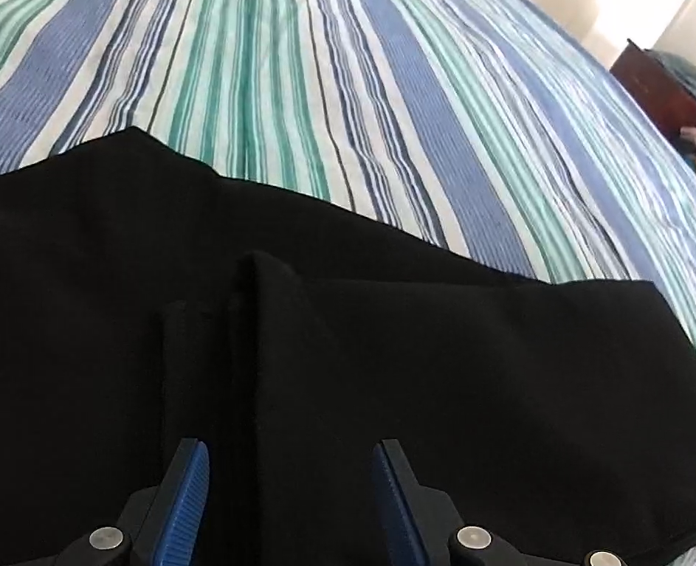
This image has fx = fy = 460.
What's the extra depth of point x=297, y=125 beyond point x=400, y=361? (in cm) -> 10.3 cm
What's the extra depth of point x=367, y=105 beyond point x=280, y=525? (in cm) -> 20.0 cm
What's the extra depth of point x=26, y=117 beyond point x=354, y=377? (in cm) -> 4.5 cm
